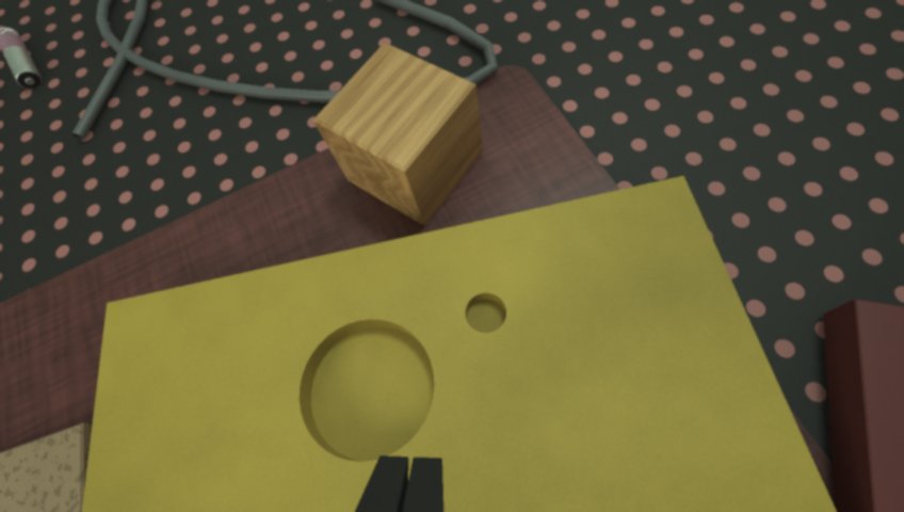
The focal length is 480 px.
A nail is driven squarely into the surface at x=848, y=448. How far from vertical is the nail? 90 deg
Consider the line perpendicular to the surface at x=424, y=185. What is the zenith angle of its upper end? 90 deg
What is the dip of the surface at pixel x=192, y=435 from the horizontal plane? 0 deg
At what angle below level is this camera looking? 66 deg
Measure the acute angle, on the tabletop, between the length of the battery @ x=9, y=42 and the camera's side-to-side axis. 52 deg
